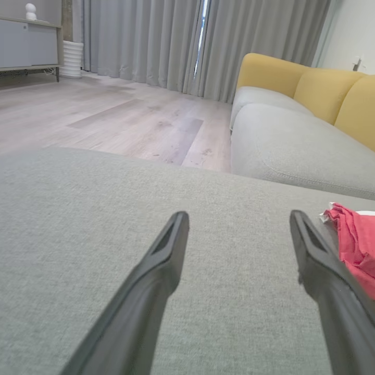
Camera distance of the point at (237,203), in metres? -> Approximately 0.330 m.
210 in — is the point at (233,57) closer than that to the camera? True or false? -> True.
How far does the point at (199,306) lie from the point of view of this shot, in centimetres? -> Close to 19.0 cm.
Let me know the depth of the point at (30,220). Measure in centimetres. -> I'd say 26.8 cm.
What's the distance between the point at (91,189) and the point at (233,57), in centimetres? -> Best guess: 353.8 cm.
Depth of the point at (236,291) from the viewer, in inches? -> Close to 8.0 in.
